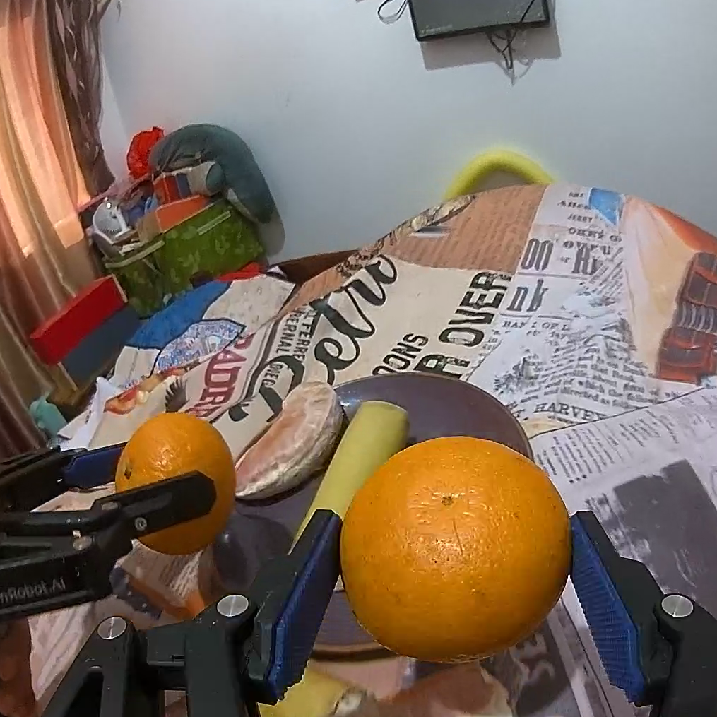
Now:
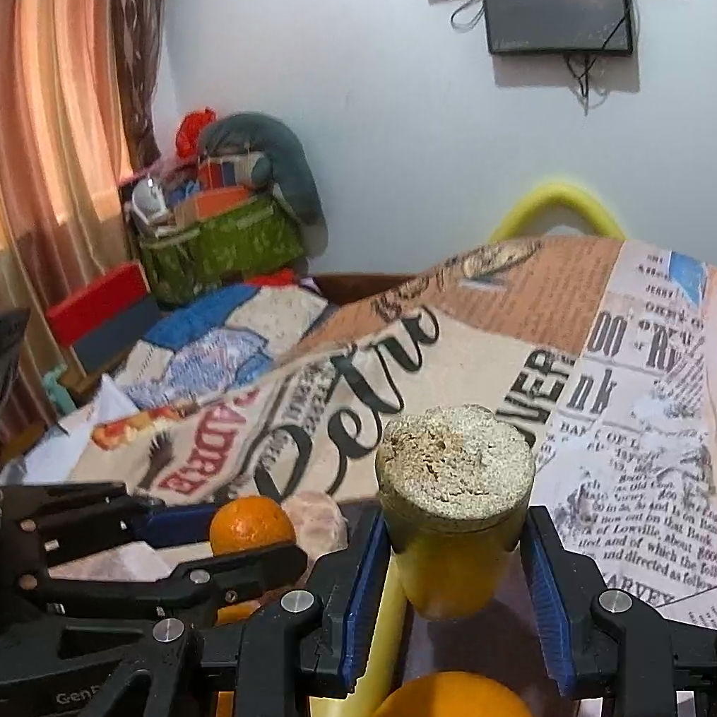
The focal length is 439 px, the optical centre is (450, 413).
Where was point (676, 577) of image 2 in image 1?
[606, 402]
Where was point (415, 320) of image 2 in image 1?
[375, 266]
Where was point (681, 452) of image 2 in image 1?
[602, 324]
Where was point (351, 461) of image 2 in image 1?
[337, 371]
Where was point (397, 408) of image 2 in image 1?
[369, 331]
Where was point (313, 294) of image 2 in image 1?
[281, 278]
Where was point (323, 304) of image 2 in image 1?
[290, 286]
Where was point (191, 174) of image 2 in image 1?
[147, 191]
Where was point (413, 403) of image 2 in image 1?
[382, 326]
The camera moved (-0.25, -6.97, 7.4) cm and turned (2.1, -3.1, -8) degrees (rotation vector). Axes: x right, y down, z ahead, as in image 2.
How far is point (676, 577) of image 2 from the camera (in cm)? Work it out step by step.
Same point in image 1: (606, 402)
Lens distortion: too large to triangulate
Estimated depth ≈ 20.1 cm
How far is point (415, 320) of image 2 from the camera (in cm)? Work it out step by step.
Same point in image 1: (375, 266)
Lens distortion: too large to triangulate
Estimated depth ≈ 40.8 cm
